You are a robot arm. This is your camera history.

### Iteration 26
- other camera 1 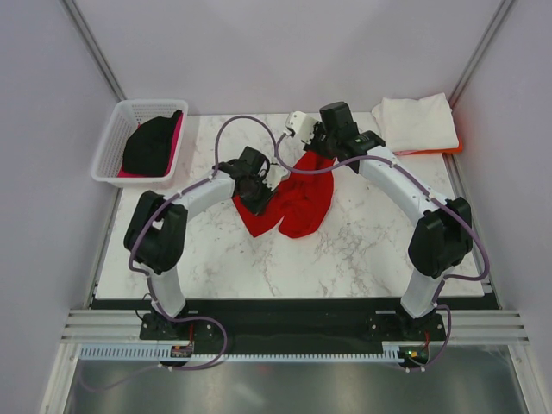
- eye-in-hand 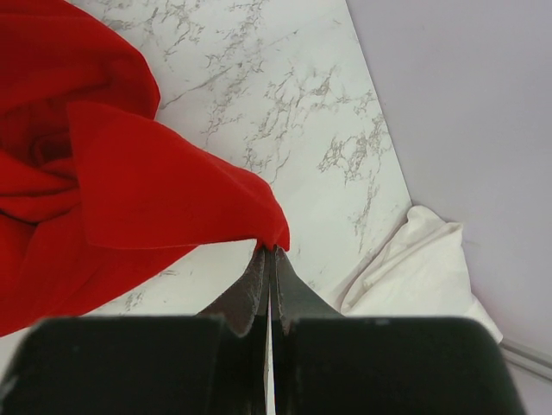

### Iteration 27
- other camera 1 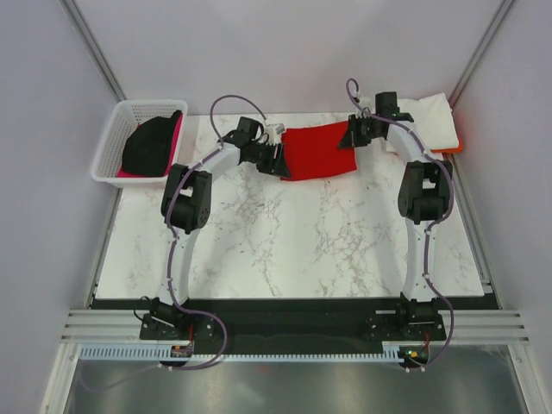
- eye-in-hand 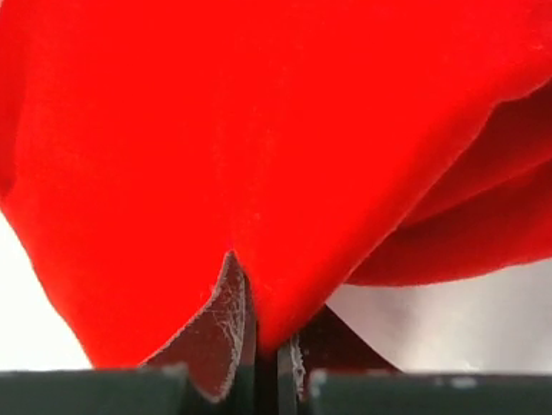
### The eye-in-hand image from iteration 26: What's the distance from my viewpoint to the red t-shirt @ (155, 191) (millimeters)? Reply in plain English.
Estimated at 169 millimetres.

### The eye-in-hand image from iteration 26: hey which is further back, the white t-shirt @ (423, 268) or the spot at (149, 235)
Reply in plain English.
It's the white t-shirt @ (423, 268).

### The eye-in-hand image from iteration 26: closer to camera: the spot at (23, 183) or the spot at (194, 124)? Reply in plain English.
It looks like the spot at (23, 183) is nearer.

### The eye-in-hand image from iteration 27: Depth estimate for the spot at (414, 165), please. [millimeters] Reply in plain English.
Approximately 116 millimetres.

